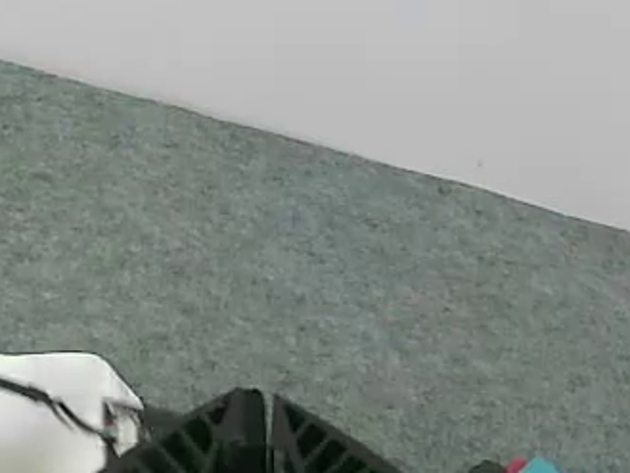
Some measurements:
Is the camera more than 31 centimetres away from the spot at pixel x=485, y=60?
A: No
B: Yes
B: Yes
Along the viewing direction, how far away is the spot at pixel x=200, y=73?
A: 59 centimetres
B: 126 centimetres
A: 59 centimetres
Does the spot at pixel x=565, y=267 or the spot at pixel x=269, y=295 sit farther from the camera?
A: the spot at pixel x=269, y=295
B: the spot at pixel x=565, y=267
B: the spot at pixel x=565, y=267
